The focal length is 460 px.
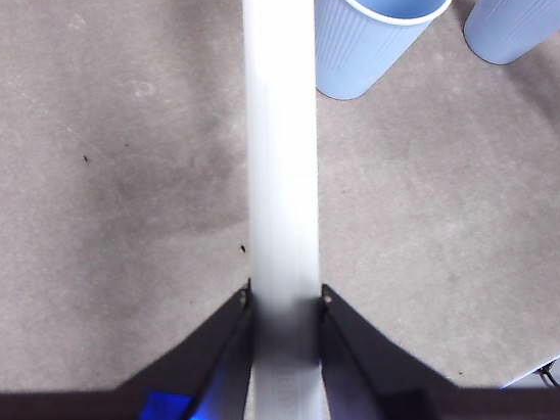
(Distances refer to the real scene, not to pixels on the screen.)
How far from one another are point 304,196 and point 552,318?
313 millimetres

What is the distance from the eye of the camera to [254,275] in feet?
0.389

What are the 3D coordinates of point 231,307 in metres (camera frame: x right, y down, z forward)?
(-0.012, 0.024, 0.114)

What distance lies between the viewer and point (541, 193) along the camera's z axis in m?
0.375

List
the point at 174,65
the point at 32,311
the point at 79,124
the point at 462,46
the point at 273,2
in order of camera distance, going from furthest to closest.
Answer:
the point at 462,46 → the point at 174,65 → the point at 79,124 → the point at 32,311 → the point at 273,2

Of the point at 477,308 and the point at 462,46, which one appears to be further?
the point at 462,46

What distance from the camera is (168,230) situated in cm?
31.5

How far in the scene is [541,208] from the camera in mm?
371

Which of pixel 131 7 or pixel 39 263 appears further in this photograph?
pixel 131 7

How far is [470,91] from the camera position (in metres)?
0.393

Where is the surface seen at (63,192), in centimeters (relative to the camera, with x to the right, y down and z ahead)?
(-14.4, -1.2, 31.2)

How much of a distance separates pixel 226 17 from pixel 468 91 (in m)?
0.211

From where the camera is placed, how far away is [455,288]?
13.34 inches

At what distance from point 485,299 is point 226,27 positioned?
0.948ft

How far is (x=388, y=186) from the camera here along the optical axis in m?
0.354

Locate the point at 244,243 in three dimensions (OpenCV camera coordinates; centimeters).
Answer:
(-2.4, 2.3, 32.1)

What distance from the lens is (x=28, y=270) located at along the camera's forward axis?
0.294m

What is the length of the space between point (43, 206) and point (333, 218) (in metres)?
0.197

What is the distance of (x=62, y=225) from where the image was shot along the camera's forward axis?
305 mm

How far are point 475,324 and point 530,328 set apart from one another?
0.044 m

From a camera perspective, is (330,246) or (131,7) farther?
(131,7)

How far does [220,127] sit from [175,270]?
11.0 cm

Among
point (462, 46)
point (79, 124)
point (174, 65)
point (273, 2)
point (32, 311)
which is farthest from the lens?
point (462, 46)
